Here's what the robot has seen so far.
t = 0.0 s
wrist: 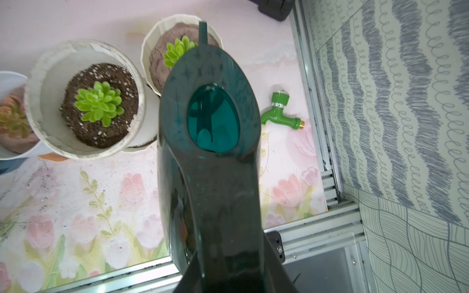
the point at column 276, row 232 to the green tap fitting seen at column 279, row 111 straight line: 275 mm
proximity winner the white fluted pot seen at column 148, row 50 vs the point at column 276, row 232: the white fluted pot seen at column 148, row 50
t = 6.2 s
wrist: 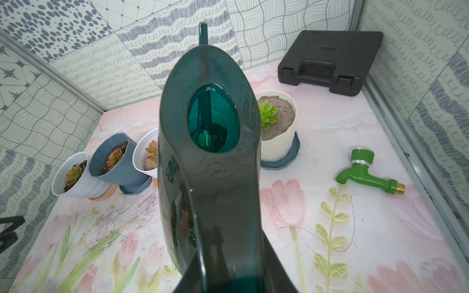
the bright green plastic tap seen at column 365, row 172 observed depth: 334 mm
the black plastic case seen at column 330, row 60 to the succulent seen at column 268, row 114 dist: 274 mm
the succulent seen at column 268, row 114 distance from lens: 351 mm
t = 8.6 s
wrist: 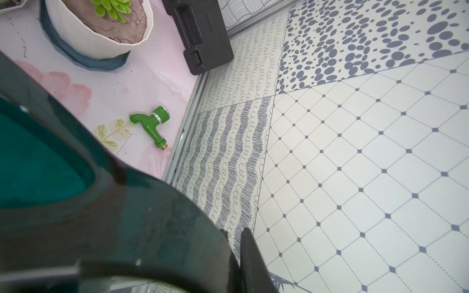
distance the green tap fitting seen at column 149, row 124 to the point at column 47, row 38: 209 mm
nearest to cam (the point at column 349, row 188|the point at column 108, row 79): the point at column 349, row 188
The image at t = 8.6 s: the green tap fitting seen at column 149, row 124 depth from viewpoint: 402 mm
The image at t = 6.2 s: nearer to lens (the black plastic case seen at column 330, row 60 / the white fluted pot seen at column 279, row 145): the white fluted pot
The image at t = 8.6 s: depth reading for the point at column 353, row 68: 334 mm
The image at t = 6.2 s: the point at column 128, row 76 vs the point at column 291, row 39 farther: the point at column 128, row 76
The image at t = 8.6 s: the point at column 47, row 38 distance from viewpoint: 285 mm
